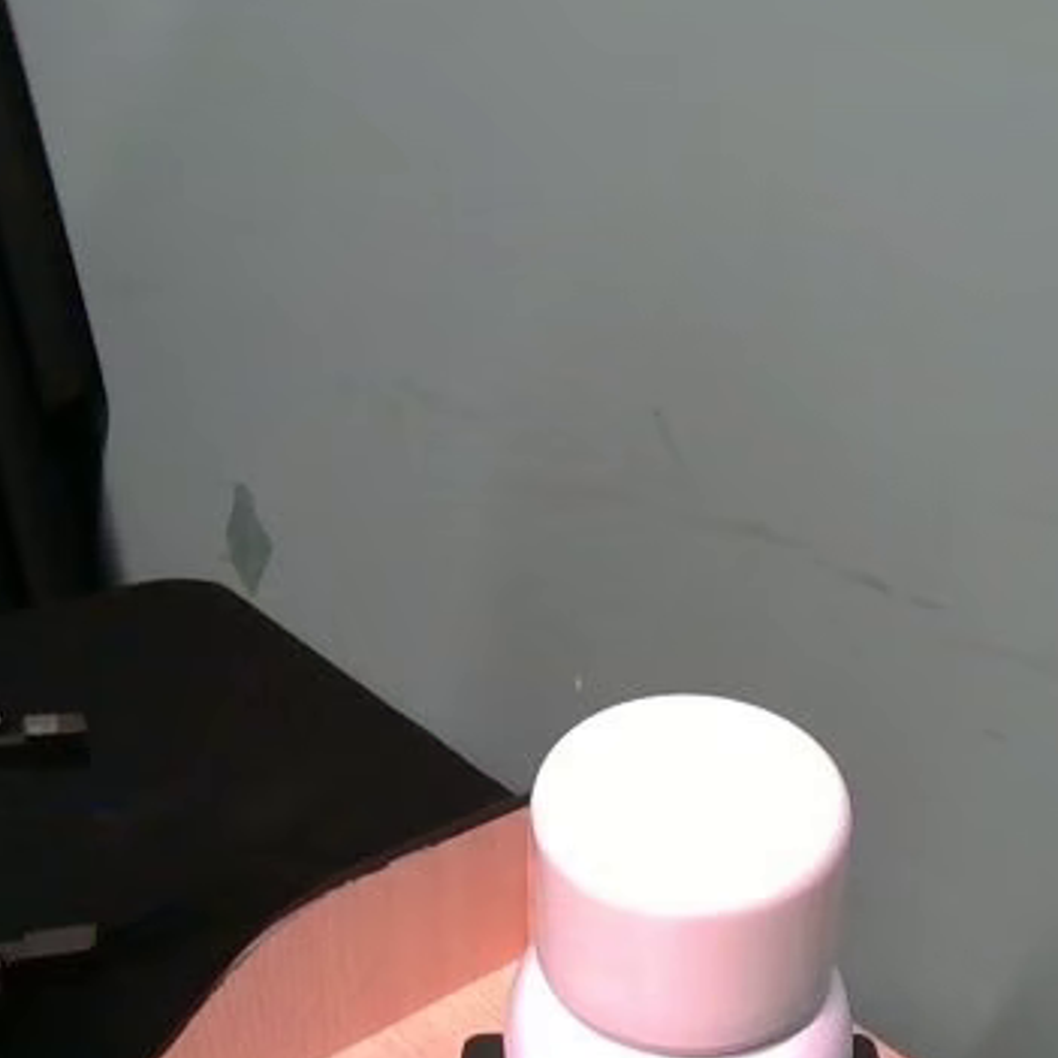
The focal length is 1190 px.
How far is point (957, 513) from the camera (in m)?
0.36
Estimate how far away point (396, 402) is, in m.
0.58
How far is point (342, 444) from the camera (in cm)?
63.9
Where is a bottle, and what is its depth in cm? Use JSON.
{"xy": [676, 1020], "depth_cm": 11.8}
